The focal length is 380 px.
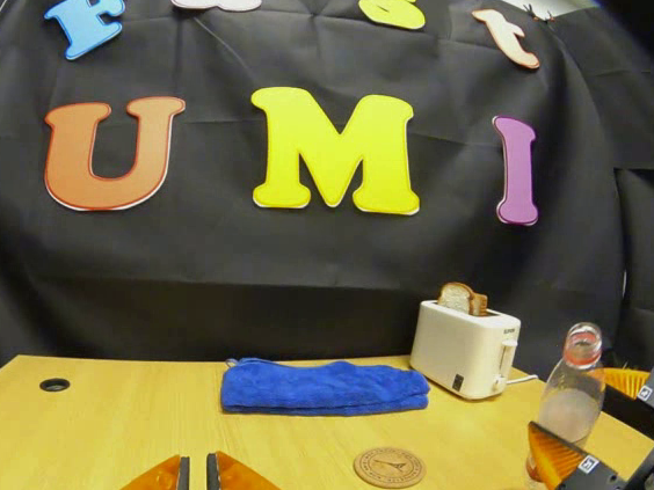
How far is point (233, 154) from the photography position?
701 millimetres

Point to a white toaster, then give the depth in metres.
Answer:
(465,345), 0.587 metres

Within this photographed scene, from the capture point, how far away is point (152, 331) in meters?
0.629

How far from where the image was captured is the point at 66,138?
61.5 centimetres

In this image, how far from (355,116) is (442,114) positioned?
225 millimetres

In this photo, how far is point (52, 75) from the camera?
2.029ft

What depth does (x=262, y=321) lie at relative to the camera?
68.2 centimetres

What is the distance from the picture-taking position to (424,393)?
0.560m

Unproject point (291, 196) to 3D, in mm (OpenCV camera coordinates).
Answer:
(-64, -107, 712)

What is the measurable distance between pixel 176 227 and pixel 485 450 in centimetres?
66.5

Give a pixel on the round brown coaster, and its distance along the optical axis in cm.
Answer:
[389, 468], 35.6 cm

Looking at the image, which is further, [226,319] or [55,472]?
[226,319]

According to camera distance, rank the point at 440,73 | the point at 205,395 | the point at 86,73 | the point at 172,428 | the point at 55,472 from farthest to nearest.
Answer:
the point at 440,73, the point at 86,73, the point at 205,395, the point at 172,428, the point at 55,472

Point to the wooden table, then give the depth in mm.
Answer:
[21,461], 225 mm

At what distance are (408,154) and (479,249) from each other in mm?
274

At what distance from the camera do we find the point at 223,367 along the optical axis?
0.643 m

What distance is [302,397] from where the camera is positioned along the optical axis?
1.619ft

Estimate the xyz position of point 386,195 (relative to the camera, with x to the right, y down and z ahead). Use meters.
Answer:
(0.126, -0.116, 0.750)

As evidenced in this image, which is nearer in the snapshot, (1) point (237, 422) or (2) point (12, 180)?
(1) point (237, 422)

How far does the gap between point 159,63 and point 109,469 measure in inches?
34.81

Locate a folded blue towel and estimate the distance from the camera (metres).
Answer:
(325, 387), 0.529 metres
